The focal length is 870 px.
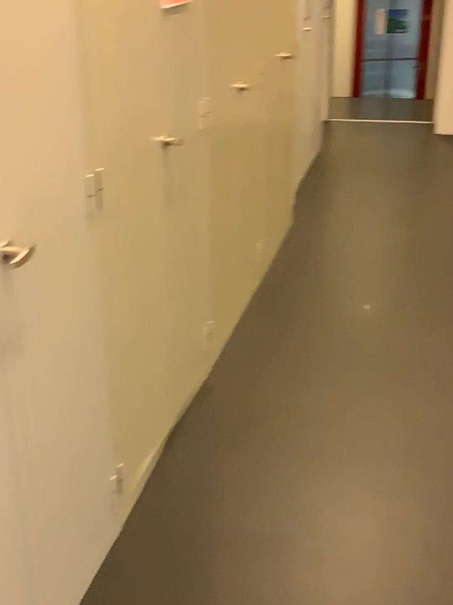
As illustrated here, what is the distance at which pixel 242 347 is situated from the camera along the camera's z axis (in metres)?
3.46

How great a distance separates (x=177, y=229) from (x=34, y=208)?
3.49 ft

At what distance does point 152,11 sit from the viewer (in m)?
2.36

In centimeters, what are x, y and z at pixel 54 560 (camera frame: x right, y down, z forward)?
(-39, 58, 196)

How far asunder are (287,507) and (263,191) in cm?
206

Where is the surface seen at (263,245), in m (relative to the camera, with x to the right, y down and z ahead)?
(0.18, -0.28, 4.28)

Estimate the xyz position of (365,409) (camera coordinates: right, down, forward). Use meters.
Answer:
(0.48, 0.37, 2.99)

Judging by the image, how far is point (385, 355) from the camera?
3.39 metres

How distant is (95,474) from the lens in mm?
2182

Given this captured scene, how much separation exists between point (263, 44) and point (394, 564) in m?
2.57

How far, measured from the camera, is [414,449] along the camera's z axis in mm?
2742

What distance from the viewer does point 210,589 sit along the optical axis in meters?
2.15

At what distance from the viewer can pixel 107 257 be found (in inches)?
84.5

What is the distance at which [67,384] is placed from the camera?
1954 mm

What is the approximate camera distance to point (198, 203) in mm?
2987

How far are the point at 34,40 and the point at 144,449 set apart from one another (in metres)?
1.33
